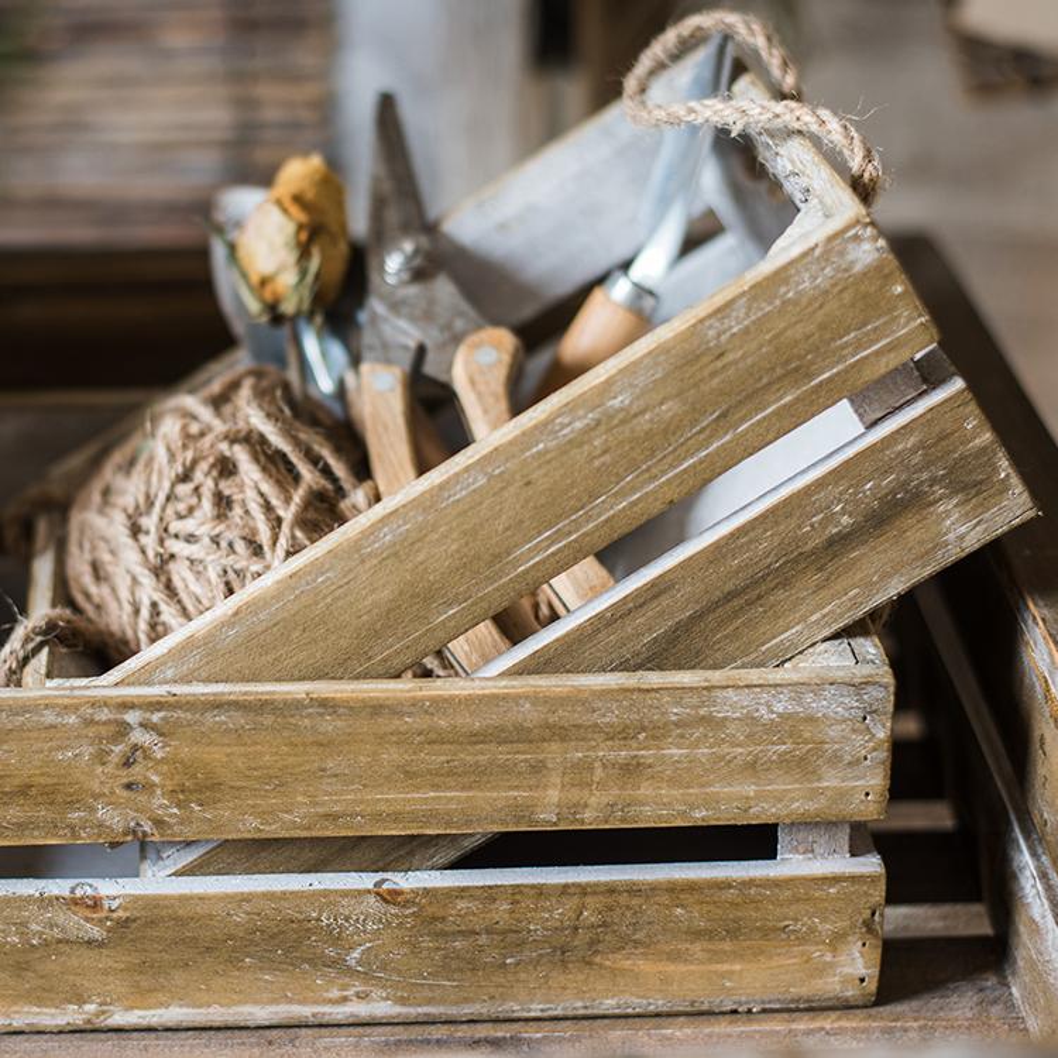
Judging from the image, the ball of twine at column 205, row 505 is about 4.3 inches long.
